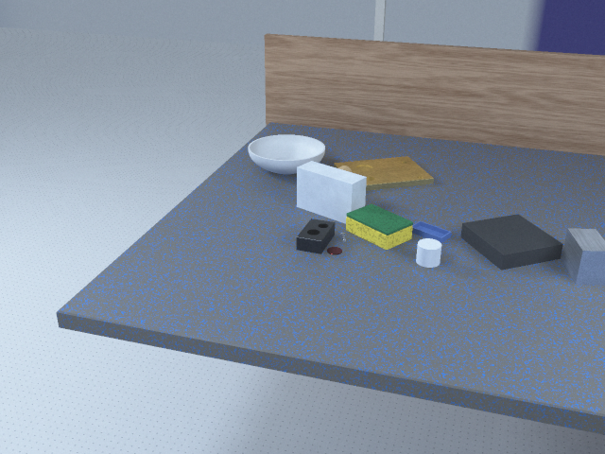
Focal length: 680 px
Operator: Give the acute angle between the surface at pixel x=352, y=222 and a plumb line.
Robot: around 2 deg
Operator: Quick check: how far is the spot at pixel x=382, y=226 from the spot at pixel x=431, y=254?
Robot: around 4 inches
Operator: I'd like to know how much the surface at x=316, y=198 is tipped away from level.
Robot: around 90 deg
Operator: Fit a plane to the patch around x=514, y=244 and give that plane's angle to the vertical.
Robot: around 90 deg
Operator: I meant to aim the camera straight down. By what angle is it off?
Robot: around 64 deg
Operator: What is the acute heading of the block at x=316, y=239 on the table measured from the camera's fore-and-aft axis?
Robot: around 19 deg
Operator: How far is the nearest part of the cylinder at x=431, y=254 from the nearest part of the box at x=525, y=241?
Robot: around 3 inches
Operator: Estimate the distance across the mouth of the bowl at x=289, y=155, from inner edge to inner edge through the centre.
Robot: around 6 inches
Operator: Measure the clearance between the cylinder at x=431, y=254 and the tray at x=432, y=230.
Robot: around 2 inches
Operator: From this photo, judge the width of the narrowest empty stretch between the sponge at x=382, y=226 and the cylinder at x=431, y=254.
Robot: around 2 inches
